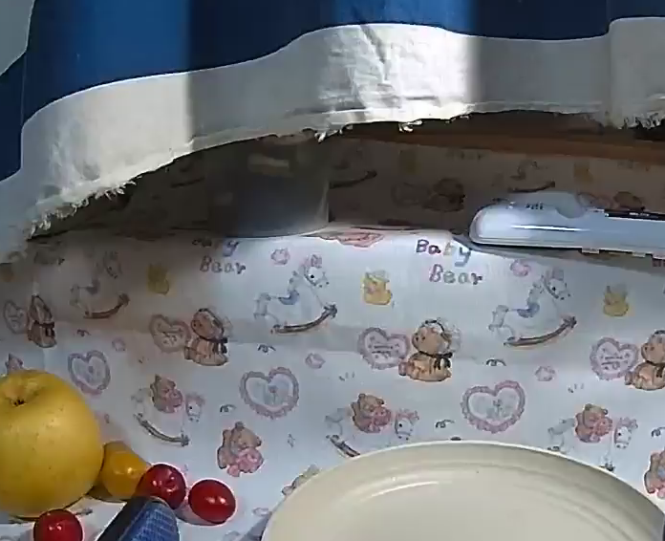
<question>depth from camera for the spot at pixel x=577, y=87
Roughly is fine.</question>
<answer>Roughly 13 in.</answer>
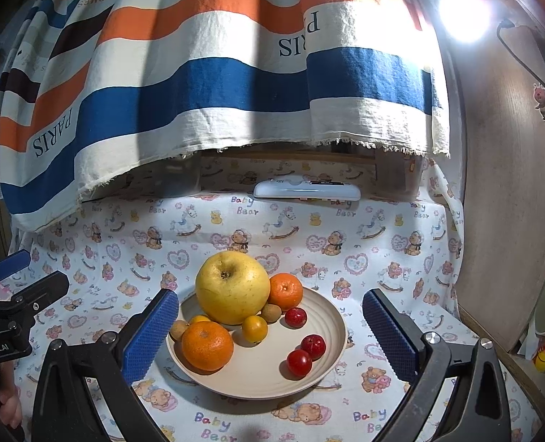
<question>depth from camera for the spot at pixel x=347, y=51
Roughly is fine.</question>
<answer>Roughly 7 in.</answer>
